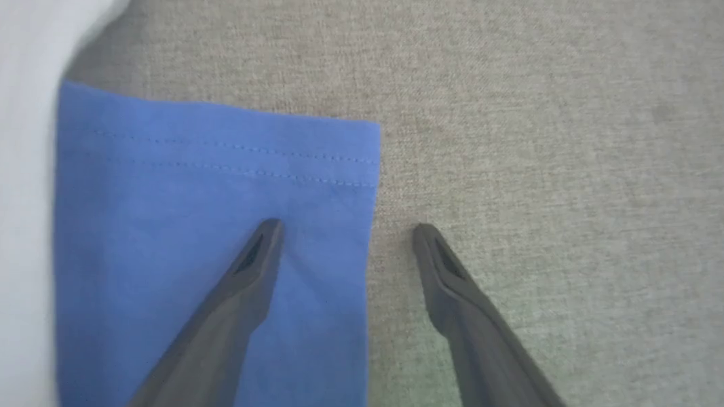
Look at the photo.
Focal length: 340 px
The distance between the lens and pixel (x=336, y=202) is 0.094 meters.
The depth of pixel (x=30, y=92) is 0.082 meters.
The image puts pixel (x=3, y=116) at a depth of 0.081 meters.
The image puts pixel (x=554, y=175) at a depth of 0.104 meters.
